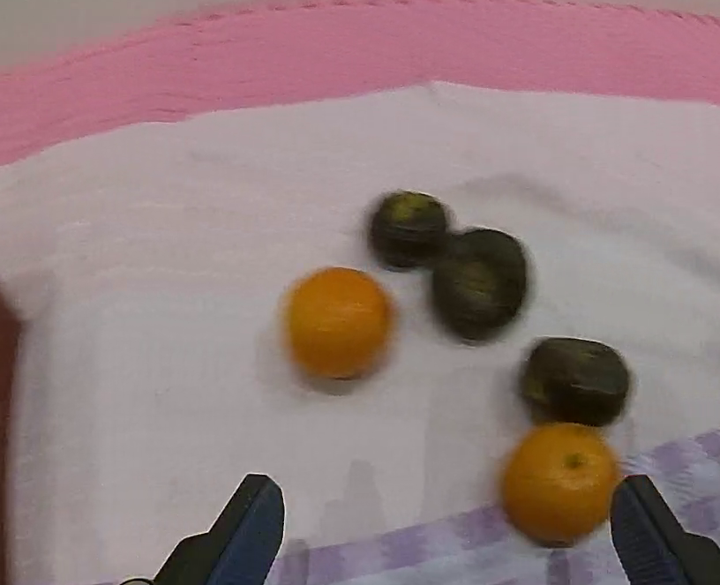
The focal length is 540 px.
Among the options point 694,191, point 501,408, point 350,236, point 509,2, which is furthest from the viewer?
point 509,2

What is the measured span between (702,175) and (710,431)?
0.183 m

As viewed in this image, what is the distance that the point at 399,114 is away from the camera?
30.0cm

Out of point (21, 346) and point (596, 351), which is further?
point (21, 346)

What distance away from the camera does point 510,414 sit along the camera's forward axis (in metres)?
0.189

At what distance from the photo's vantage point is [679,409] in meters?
0.185

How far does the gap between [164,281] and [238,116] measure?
0.123 meters

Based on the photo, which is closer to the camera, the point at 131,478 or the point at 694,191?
the point at 131,478

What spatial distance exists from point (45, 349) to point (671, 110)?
40.6cm

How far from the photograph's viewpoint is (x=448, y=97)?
1.025 feet

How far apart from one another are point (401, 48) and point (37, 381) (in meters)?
0.300

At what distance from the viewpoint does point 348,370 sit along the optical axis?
185mm

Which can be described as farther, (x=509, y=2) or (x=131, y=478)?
(x=509, y=2)

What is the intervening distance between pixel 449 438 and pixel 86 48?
0.404 metres

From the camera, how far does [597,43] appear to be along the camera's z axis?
1.239ft

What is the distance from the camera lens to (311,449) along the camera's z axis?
181 millimetres

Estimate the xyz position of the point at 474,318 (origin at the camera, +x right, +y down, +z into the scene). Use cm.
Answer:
(4.2, 1.0, 19.7)

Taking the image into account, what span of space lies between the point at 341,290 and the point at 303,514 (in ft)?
0.248

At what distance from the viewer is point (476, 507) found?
0.167 metres

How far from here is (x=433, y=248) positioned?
0.727 ft

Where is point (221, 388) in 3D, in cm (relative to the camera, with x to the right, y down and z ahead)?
(-5.2, 3.4, 19.5)

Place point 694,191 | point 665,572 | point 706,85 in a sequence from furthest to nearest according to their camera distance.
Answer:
point 706,85 → point 694,191 → point 665,572

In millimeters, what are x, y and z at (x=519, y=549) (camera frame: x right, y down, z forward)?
(50, 83, 157)
